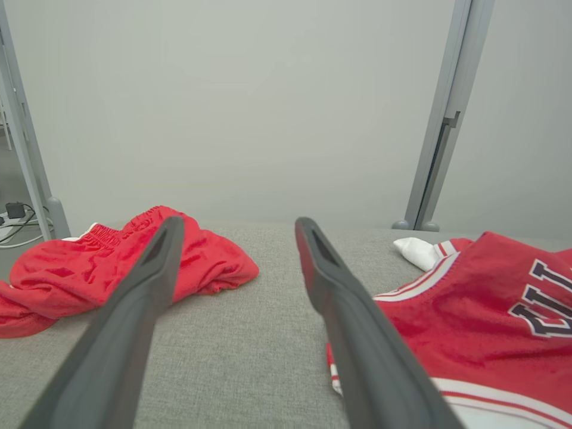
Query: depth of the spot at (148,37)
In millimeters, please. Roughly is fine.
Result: 592 mm or so.
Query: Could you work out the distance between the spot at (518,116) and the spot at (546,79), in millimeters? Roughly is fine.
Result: About 81 mm.
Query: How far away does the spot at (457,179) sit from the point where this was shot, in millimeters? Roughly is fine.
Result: 718 mm.
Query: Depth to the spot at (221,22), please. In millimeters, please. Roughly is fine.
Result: Roughly 580 mm.
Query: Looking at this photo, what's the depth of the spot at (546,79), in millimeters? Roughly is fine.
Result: Its depth is about 616 mm.
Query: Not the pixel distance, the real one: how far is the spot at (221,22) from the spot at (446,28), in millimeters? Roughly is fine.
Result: The distance is about 444 mm.
